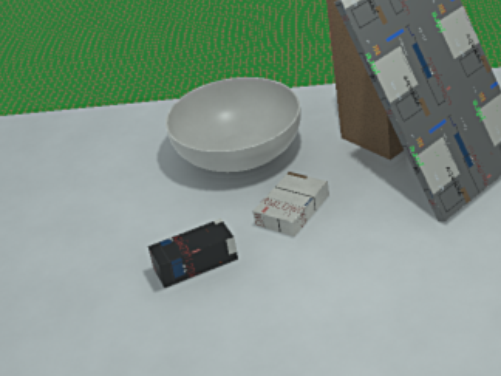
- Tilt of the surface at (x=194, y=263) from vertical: 0°
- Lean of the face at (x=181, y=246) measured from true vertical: 89°
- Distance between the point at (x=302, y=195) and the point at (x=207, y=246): 13cm
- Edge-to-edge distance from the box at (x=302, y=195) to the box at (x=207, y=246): 4cm
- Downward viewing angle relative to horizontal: 36°
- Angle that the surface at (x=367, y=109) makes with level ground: 90°
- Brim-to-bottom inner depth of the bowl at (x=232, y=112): 6cm
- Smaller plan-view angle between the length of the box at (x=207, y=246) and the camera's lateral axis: 24°
